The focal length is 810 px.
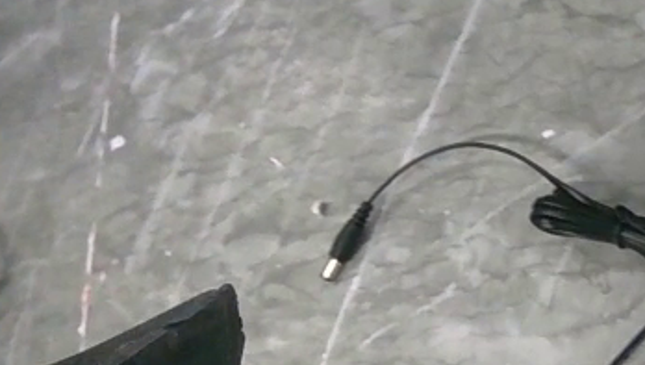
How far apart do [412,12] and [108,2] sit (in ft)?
0.52

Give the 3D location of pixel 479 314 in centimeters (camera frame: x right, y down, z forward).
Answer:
(5.7, 4.8, 29.0)

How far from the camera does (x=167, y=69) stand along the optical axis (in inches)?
15.20

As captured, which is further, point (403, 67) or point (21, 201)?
point (21, 201)

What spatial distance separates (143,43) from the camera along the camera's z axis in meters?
0.40

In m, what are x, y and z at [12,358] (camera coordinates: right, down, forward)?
(-0.138, 0.081, 0.404)

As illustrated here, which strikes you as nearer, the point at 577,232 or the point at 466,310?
the point at 577,232

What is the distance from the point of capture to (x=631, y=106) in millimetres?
273

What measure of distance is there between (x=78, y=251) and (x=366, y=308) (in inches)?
5.83

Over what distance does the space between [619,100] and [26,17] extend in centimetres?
29.9

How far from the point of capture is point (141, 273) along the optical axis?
0.37 metres

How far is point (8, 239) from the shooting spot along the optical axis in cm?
41.8

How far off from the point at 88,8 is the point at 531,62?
0.737 ft

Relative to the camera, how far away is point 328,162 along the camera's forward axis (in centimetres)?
33.5

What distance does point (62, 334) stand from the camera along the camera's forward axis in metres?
0.39

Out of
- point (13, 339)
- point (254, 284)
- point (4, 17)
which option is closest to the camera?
point (254, 284)

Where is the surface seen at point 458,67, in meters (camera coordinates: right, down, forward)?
(0.053, -0.045, 0.312)

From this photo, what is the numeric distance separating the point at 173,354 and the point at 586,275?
0.18 meters

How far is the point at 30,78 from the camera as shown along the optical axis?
0.43m

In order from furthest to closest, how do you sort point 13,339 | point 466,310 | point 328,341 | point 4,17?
point 4,17, point 13,339, point 328,341, point 466,310

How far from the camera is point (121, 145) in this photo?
15.44 inches

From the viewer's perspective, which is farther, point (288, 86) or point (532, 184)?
point (288, 86)

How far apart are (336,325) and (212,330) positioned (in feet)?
0.59
